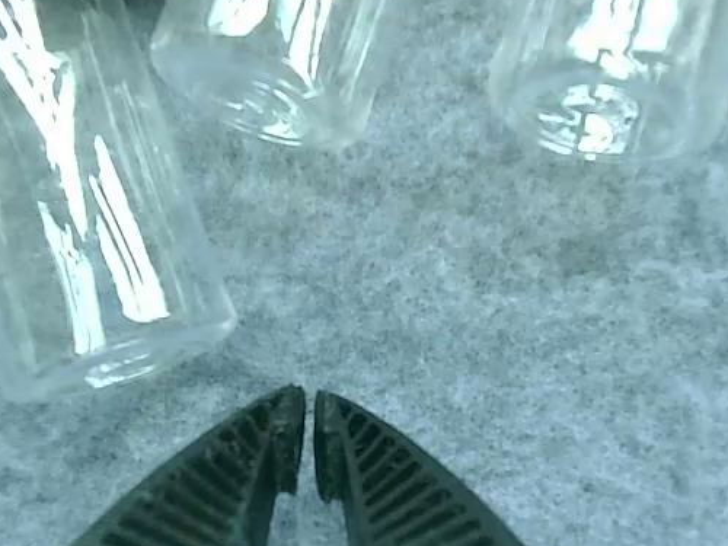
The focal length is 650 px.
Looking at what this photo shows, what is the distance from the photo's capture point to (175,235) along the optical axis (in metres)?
0.142

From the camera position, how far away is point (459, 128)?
0.144 metres

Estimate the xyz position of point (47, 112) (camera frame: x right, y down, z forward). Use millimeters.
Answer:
(-71, -36, 147)

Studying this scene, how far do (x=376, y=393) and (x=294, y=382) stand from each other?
0.056ft

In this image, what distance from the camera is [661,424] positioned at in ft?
0.437

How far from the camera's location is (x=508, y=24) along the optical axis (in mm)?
148

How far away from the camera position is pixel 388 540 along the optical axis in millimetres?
89

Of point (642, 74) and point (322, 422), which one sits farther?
point (642, 74)

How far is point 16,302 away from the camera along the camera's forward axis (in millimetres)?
141

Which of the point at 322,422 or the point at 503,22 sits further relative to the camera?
the point at 503,22

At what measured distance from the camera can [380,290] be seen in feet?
0.456

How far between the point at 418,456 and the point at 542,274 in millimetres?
52

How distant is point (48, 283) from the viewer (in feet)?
0.464

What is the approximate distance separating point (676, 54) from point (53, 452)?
15.7cm

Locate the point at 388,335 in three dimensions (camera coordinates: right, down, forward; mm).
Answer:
(5, 13, 138)

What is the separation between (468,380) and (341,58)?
76 millimetres

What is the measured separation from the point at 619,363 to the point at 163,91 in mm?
115

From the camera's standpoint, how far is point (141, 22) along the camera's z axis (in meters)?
0.151

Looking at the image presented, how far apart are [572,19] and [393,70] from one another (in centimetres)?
4.1

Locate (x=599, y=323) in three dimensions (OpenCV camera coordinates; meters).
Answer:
(0.049, 0.011, 0.137)
